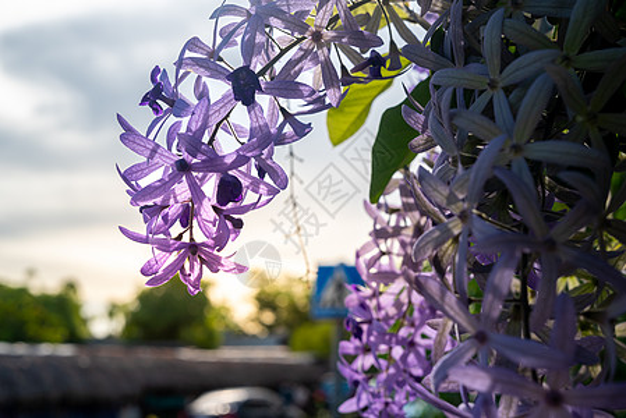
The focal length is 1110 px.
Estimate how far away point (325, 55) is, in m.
0.348
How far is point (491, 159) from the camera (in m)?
0.290
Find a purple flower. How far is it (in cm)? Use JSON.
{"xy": [181, 261], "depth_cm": 34.7}
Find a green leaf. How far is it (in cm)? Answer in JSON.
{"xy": [393, 142], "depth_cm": 41.3}
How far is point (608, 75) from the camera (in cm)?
30.5
